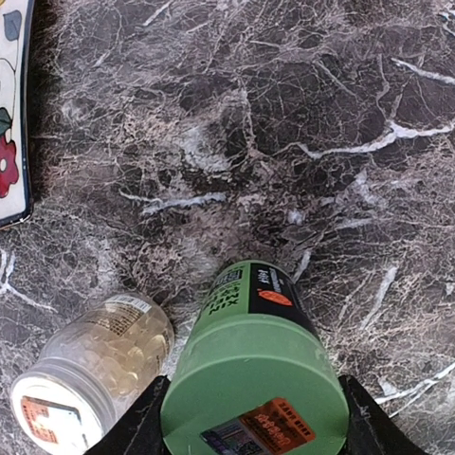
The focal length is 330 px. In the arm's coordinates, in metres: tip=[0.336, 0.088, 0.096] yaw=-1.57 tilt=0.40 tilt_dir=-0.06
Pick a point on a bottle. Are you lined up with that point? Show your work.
Bottle: at (98, 364)
Where the gripper would land: (253, 392)
Offset right in the image ≈ -0.057 m
Offset up in the image ≈ 0.003 m
Image right, in the arm's axes = (cos(yaw), sin(yaw)) = (cos(-1.57), sin(-1.57)) = (0.001, -1.000)
Image up, in the arm's axes = (-sin(yaw), cos(yaw)) = (1.000, 0.001)
Move = offset right * image right + offset up * image up = -0.057 * (0.001, -1.000) + 0.003 * (1.000, 0.001) = (0.003, 0.057) m
New position = tip + move = (0.336, 0.088) + (0.003, 0.057) = (0.339, 0.145) m
Length of the move = sqrt(0.003^2 + 0.057^2) = 0.057 m
Lined up (within 0.02 m)? 0.057 >= 0.02, so no
